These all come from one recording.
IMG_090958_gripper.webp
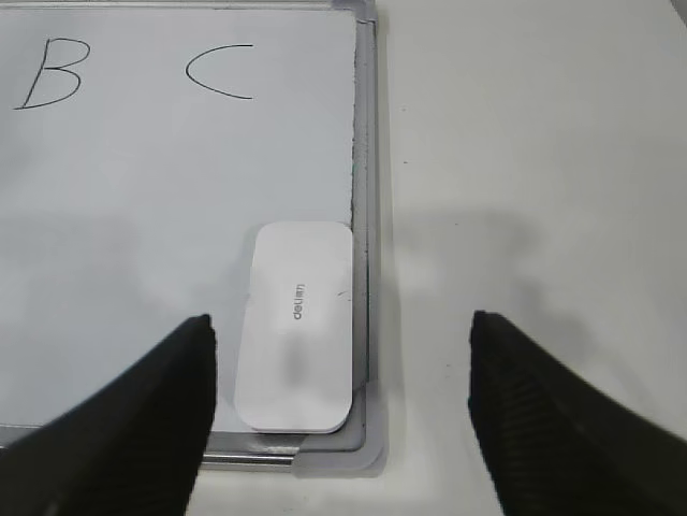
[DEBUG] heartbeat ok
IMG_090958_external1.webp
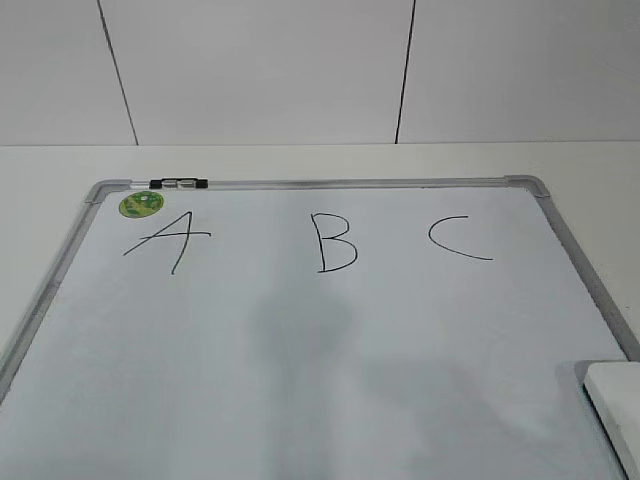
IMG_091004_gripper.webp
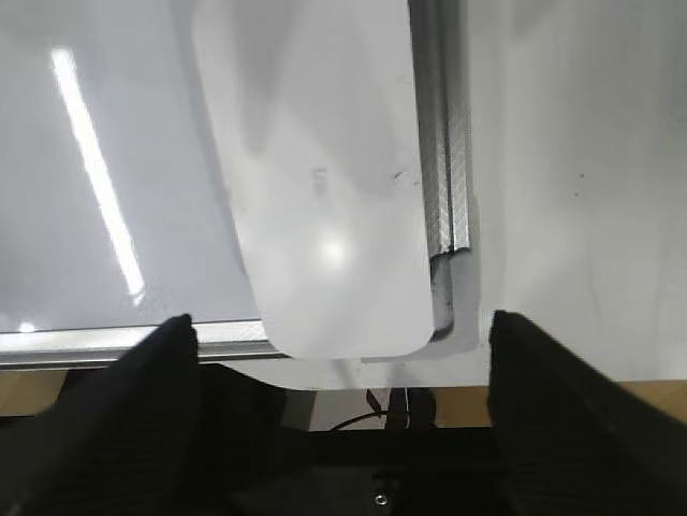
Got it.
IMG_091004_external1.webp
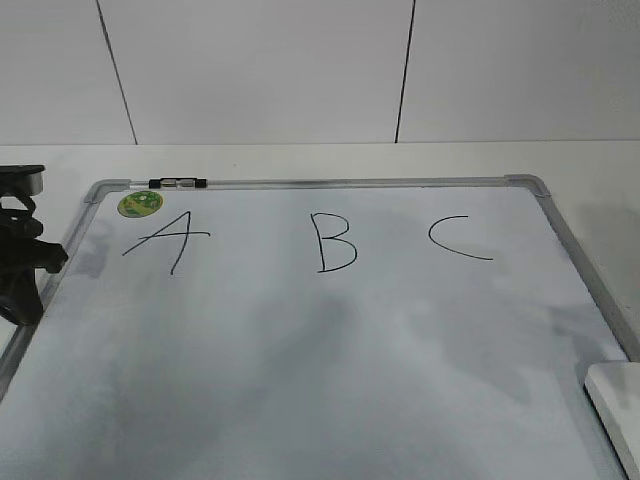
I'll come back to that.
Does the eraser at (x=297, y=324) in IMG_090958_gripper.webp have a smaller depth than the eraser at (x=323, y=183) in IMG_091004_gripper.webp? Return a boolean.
false
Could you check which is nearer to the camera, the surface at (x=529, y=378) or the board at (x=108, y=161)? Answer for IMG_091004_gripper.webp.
the surface at (x=529, y=378)
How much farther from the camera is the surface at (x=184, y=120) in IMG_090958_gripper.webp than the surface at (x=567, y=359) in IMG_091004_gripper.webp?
33.8 centimeters
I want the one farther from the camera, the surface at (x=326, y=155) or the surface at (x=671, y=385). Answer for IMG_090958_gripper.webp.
the surface at (x=326, y=155)
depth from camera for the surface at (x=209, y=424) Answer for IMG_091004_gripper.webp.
approx. 26.4 centimeters
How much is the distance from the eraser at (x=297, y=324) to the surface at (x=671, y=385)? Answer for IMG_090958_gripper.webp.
approx. 22.1 centimeters
